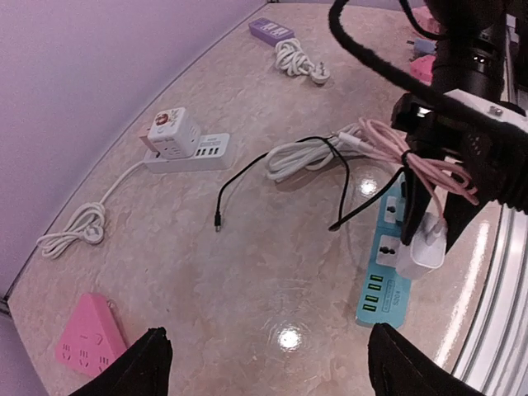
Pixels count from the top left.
**how far away is the white multi-socket block at [175, 134] from the camera in this shot
Use a full sentence.**
Along the camera's viewing axis, the white multi-socket block at [175, 134] is 39.1 centimeters out.

**I'm about to grab the white multi-socket block at [175, 134]. How wide is it? Use a full sentence.**
The breadth of the white multi-socket block at [175, 134] is about 7.0 centimeters.

**Which is closest to the camera between the teal power strip and the white plug at [319, 74]? Use a full sentence.**
Weighing the teal power strip against the white plug at [319, 74] for camera distance, the nearer is the teal power strip.

